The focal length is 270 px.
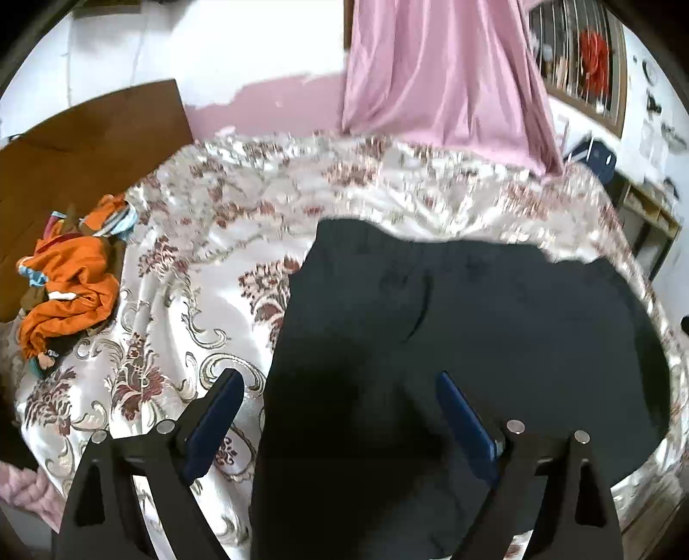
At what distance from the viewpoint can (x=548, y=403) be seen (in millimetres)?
133

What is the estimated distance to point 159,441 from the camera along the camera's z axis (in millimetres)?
59

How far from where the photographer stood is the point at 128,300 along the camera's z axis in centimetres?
39.9

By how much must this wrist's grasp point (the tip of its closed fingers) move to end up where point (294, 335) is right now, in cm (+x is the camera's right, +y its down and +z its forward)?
(-2.8, -1.3, 3.2)

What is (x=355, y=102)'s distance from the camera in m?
0.891

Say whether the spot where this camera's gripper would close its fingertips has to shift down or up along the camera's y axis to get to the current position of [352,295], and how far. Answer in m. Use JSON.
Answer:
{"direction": "up", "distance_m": 0.038}

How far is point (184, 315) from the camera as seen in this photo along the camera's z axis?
0.266m

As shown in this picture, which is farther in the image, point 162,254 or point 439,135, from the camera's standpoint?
point 439,135

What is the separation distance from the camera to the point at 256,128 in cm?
110.5

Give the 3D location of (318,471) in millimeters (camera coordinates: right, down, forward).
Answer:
(-12, 94, 123)

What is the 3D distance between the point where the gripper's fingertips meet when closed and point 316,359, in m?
0.028

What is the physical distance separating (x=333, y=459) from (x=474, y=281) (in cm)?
17.3

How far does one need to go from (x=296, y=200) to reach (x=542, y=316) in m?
0.429

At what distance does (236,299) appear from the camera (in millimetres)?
284

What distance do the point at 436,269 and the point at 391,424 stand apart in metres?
0.134

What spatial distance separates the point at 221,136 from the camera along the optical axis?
40.87 inches

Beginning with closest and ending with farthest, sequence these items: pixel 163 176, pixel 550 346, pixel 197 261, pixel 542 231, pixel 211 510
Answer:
1. pixel 211 510
2. pixel 550 346
3. pixel 197 261
4. pixel 542 231
5. pixel 163 176

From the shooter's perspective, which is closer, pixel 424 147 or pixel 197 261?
pixel 197 261

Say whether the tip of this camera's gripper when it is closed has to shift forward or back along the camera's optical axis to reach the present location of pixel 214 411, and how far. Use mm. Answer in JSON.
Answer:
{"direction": "back", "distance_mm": 49}

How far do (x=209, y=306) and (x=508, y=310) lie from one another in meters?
0.300

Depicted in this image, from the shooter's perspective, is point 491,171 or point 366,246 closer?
point 366,246

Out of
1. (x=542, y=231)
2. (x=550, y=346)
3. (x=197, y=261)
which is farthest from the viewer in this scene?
(x=542, y=231)

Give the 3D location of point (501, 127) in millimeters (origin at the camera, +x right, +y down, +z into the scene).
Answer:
(735, -786, 848)

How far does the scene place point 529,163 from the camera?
89.1 centimetres

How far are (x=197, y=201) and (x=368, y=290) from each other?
735 millimetres

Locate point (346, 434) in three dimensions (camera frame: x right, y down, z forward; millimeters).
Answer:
(3, 75, 136)

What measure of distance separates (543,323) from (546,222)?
44.5 centimetres
